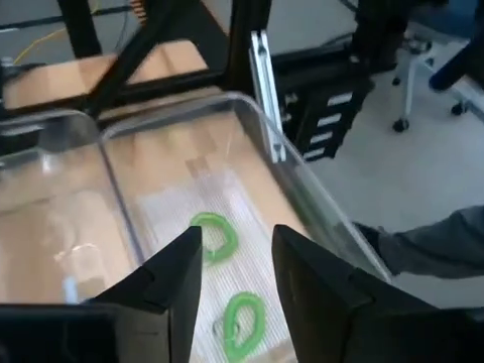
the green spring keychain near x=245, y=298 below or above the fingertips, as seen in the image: Below
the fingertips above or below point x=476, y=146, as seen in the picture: Below
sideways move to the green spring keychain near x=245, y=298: Right: 0.9 inches
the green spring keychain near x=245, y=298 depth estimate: 12.3 inches
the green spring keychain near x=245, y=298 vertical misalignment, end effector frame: Down: 6.1 inches
